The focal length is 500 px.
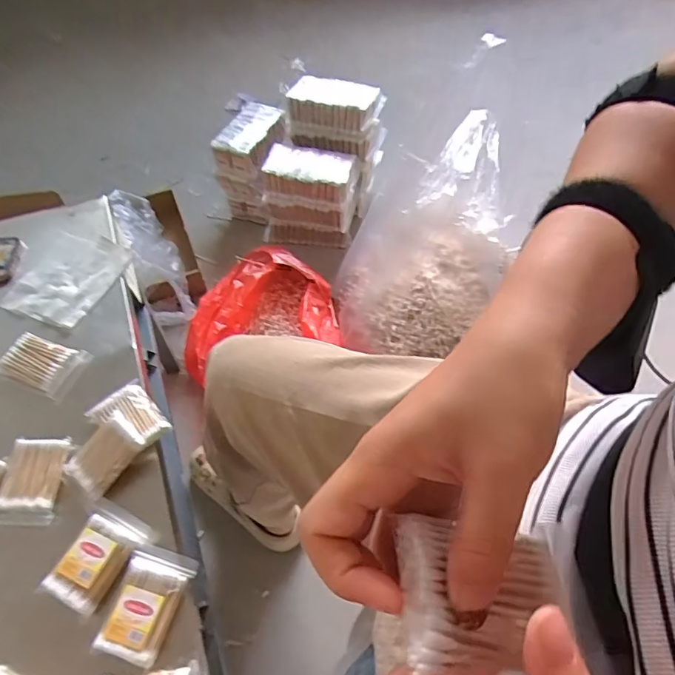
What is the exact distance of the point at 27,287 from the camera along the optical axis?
65.6 cm

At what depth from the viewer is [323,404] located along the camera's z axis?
47.3 centimetres

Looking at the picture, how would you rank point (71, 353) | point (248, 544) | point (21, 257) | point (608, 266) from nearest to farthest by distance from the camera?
point (608, 266) < point (71, 353) < point (21, 257) < point (248, 544)

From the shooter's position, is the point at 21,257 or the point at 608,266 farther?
the point at 21,257

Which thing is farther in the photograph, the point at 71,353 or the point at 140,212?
the point at 140,212

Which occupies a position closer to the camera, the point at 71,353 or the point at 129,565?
the point at 129,565

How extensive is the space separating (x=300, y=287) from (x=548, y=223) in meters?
1.00

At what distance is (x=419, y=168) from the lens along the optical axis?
90.2 centimetres

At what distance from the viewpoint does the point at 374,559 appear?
21.6 centimetres

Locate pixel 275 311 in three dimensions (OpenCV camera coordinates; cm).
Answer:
(-14.1, -5.8, 113.2)

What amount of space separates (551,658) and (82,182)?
1737 millimetres

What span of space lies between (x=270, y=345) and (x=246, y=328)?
0.56m

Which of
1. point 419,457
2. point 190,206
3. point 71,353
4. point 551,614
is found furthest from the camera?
point 190,206

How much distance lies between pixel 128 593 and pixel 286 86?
61.24 inches

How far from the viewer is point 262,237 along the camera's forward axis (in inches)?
51.01

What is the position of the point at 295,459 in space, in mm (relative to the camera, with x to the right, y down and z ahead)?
(-42, 121, 492)

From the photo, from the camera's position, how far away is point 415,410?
0.641 feet

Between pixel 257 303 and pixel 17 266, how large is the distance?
544 millimetres

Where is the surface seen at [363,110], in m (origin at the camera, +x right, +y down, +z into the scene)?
(0.057, -0.508, 1.109)

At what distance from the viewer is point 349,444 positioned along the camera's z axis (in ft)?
1.51

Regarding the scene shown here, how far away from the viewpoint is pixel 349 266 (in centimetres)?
112.3

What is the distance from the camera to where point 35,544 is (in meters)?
0.49

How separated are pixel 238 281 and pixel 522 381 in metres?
0.97
